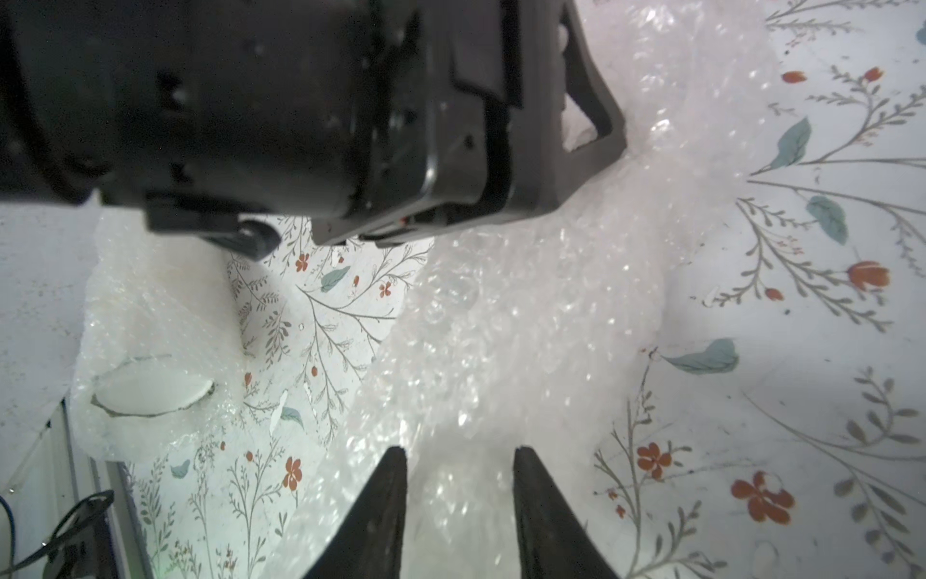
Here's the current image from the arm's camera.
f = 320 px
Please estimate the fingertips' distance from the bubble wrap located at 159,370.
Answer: 25.5 centimeters
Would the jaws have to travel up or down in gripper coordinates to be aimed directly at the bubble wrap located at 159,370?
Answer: down
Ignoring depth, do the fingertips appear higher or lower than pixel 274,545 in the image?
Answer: higher
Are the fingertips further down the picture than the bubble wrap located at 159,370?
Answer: yes
